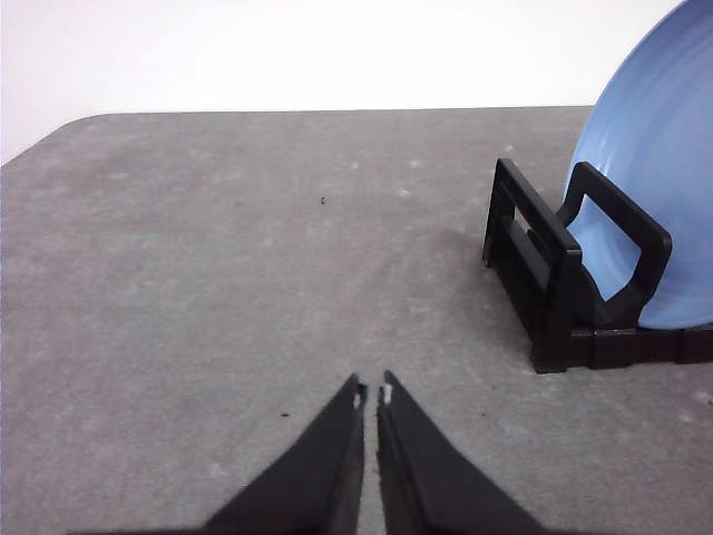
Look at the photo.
Guess how far the spot at 184,339 is from the lens. Measure in cm. Answer in a sentence. The distance between the lens and the spot at 184,339 is 31 cm.
Answer this for the image: the spot at 267,362 closer to the camera than the spot at 257,191? Write 1 for yes and 0 for no. 1
please estimate depth for the spot at 412,506
Measure in cm. Answer in a sentence. The range from the camera to the spot at 412,506 is 7 cm.
Along the viewing direction, how far away is the spot at 388,493 in cm? Answer in a sentence. The spot at 388,493 is at a depth of 10 cm.
What's the depth to the spot at 164,329 in cm? Answer in a sentence. The estimated depth of the spot at 164,329 from the camera is 32 cm.
How far does the camera sit from the spot at 650,379 in cm? Answer in a sentence. Measured from the camera, the spot at 650,379 is 28 cm away.
